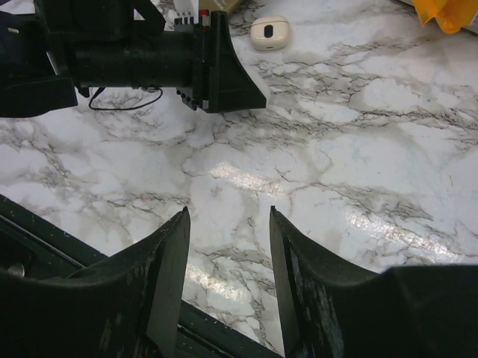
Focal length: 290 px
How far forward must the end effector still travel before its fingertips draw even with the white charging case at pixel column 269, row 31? approximately 32.0 cm
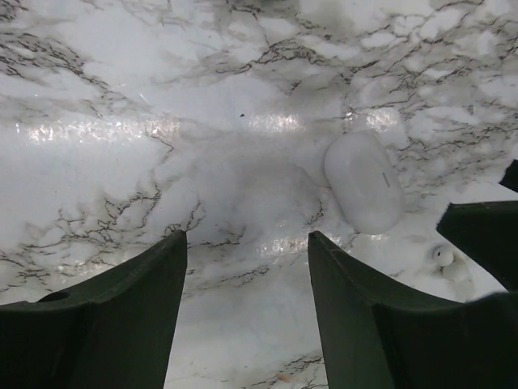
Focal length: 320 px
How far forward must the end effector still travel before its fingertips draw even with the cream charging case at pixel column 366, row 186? approximately 4.6 cm
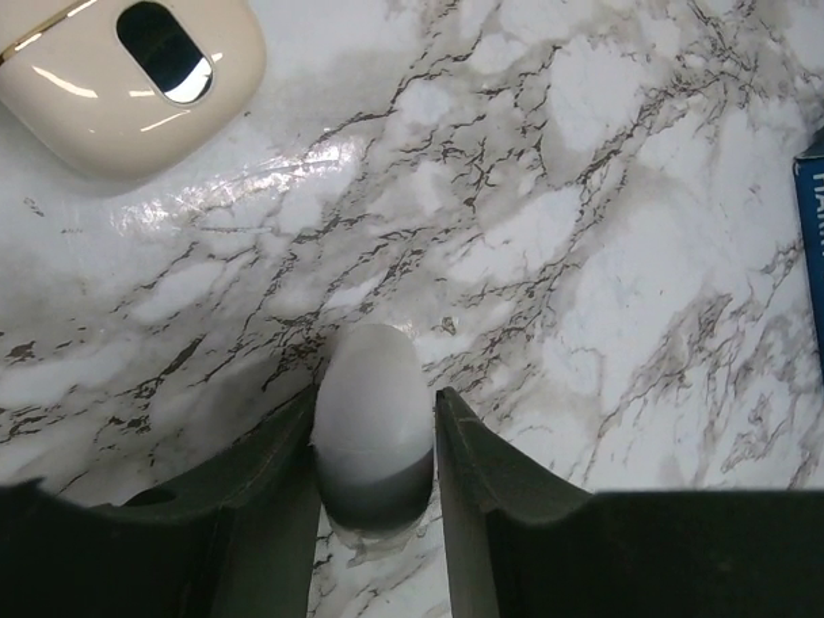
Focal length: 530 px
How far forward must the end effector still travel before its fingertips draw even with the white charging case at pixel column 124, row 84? approximately 1.9 cm
